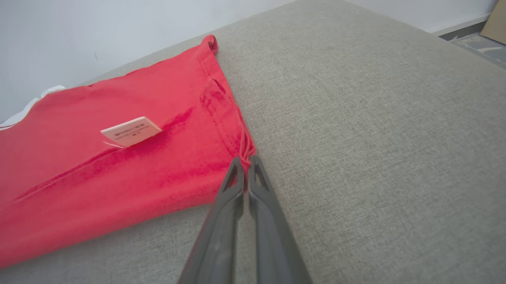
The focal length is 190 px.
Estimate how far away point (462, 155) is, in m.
0.11
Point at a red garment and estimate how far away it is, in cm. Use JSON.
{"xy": [85, 187], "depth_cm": 13.4}
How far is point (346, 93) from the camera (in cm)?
15.0
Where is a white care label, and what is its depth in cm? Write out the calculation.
Location: (131, 132)
Opposite edges: (111, 139), (155, 124)
Apparent span = √((155 - 111)² + (139 - 124)²) = 46 px
Actual span ≈ 3.3 cm
Depth = focal length · actual span / apparent span = 190 · 3.3 / 46 = 13.6 cm
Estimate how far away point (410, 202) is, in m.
0.10
